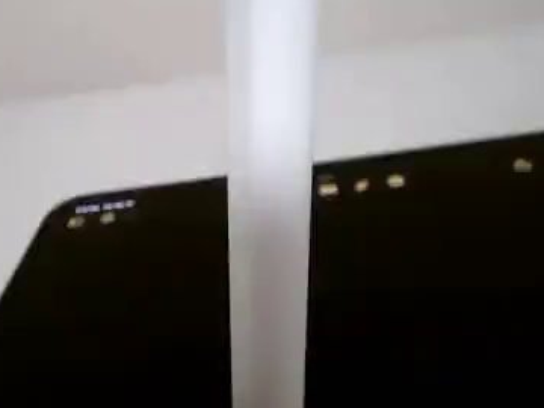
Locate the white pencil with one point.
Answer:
(269, 130)

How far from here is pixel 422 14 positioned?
0.306 meters

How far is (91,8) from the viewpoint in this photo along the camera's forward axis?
28.8 centimetres

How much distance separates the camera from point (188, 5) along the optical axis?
291mm

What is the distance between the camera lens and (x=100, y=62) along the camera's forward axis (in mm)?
303

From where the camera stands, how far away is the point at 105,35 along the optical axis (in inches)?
11.66

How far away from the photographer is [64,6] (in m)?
0.287

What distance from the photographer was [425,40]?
314 mm

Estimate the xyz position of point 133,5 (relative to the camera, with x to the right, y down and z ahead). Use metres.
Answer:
(-0.077, -0.111, 0.289)

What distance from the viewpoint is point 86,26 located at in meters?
0.293
